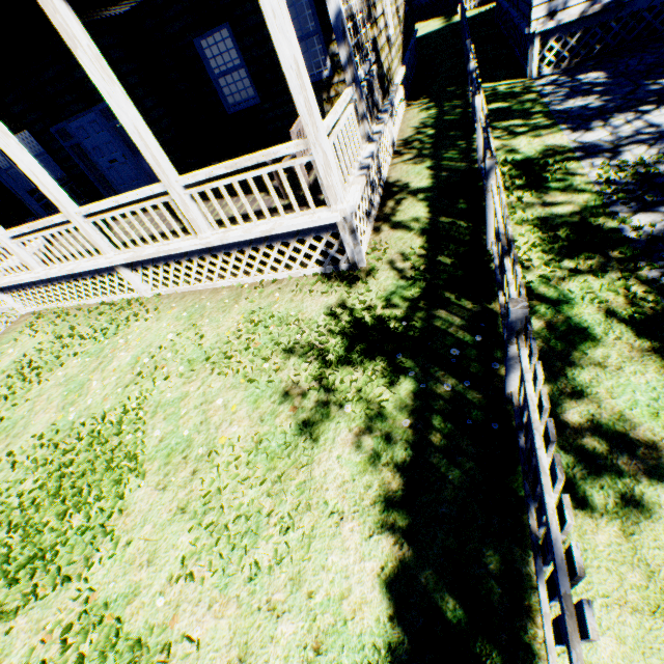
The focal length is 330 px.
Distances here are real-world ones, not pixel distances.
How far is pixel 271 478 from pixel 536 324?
11.1ft

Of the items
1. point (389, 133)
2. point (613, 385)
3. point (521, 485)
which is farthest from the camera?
point (389, 133)

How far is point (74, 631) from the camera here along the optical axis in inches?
120

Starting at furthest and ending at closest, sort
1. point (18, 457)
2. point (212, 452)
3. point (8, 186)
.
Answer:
point (8, 186), point (18, 457), point (212, 452)

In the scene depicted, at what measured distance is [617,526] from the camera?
238 cm

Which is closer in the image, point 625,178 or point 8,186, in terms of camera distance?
point 625,178

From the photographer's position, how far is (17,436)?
18.1 ft

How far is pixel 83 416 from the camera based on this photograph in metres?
5.30

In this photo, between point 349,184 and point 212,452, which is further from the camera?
point 349,184

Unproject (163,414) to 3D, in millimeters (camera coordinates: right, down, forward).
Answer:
(-2398, 1173, 4723)

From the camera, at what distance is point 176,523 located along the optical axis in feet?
11.5

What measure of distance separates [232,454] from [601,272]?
475cm

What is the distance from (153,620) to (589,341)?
4918mm

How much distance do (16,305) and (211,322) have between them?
737cm

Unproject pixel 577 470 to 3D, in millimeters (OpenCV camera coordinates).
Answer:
(1988, 1122, 2689)

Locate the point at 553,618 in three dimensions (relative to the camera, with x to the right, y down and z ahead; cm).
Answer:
(127, 164, 190)

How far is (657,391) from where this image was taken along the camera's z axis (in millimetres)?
2887

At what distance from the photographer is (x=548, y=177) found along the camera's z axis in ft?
18.0

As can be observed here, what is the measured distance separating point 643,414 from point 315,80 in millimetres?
8896

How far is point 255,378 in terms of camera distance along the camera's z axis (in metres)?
4.61

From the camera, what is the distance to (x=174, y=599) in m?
3.02

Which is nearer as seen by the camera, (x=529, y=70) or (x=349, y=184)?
(x=349, y=184)

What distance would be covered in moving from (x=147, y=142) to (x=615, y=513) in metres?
6.58
